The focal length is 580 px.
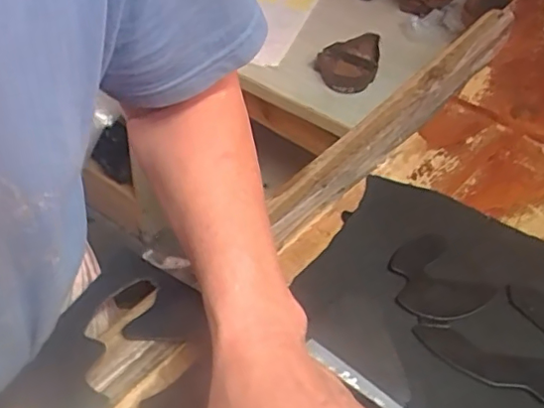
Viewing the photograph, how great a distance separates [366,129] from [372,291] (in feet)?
0.595

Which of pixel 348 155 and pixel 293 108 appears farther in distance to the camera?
pixel 293 108

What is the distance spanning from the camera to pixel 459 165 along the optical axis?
55.7cm

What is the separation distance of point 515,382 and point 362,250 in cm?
14.5

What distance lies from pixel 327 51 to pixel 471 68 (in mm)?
366

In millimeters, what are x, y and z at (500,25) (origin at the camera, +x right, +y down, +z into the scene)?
(283, -221, 716)

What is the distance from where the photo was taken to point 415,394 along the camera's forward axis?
37.8cm

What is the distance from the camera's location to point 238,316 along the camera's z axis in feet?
1.069

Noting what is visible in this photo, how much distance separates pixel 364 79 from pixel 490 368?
0.677 m

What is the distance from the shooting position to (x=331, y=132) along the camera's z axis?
2.968 feet

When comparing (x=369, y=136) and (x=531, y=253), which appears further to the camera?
(x=369, y=136)

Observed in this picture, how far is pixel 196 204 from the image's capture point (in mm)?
369

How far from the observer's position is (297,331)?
338mm

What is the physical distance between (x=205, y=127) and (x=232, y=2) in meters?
0.085

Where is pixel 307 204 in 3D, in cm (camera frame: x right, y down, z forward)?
(2.9, 0.1, 47.9)

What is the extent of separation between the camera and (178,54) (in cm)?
35.5

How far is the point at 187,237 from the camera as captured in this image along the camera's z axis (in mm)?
372

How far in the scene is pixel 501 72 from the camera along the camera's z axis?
0.700 metres

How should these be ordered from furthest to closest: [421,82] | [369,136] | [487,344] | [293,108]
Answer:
1. [293,108]
2. [421,82]
3. [369,136]
4. [487,344]

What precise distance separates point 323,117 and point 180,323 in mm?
583

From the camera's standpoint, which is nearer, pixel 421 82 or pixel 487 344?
pixel 487 344

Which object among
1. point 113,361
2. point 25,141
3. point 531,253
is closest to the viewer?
point 25,141

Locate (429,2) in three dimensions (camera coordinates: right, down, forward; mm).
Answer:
(305, -391, 1123)
